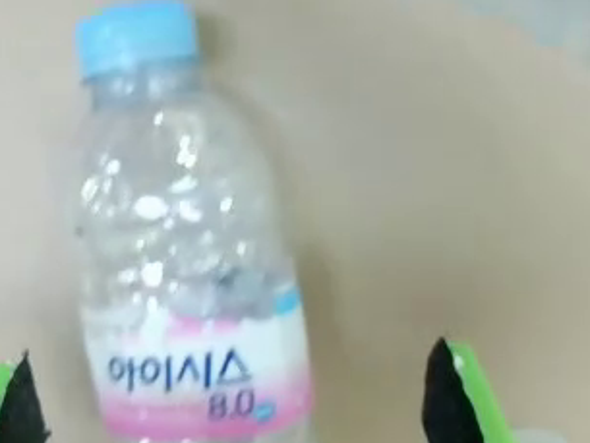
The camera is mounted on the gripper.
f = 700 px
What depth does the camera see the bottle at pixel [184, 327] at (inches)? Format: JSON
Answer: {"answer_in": 6.6}
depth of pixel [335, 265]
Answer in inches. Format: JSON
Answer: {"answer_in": 8.4}
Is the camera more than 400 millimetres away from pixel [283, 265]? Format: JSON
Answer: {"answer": false}
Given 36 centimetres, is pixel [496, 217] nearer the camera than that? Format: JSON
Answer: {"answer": true}
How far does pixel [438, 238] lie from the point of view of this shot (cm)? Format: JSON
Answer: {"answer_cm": 21.5}
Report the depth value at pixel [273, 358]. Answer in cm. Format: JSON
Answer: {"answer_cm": 16.9}
